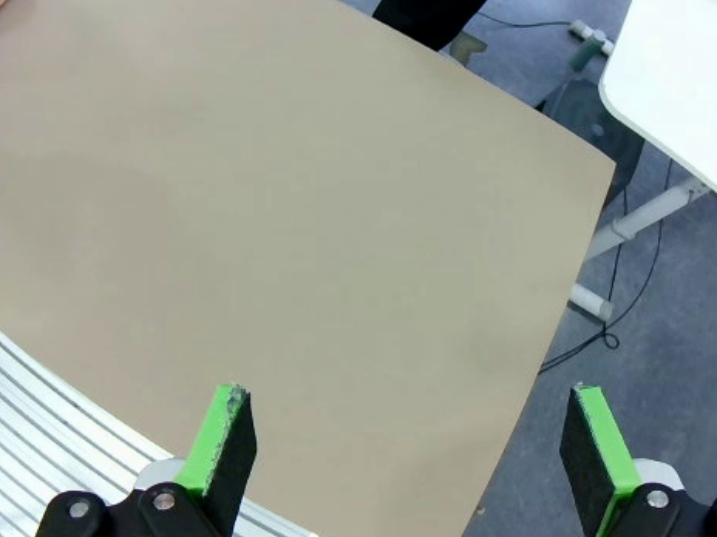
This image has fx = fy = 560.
How distant is the surface at 553,42 from the surface at 350,463?
=> About 1771 millimeters.
How distant is the surface at 688,287 from the surface at 142,431?
=> About 1705 millimeters.
How distant is the surface at 572,304 from the surface at 39,57?
=> About 1459 millimeters.
The surface at 39,57 — depth?
=> About 637 millimeters.
I need to know which of the surface at 553,42 and the surface at 350,463 is farther from the camera.
=> The surface at 553,42.
For the surface at 142,431 and the surface at 499,227, which is farther from the camera?
=> The surface at 499,227.
Camera distance of the surface at 688,287?
=> About 1630 millimeters.
